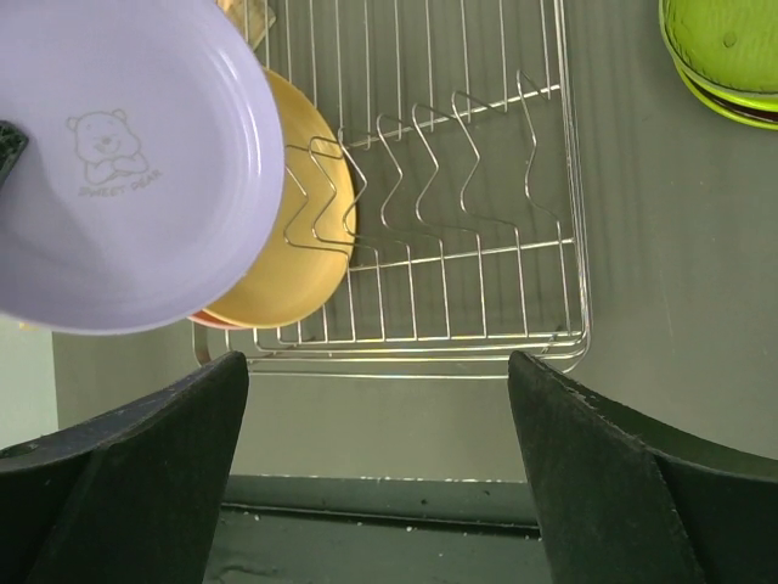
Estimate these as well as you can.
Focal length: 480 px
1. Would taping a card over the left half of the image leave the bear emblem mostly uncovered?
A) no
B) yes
A
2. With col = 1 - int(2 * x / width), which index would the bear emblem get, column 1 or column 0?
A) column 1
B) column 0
A
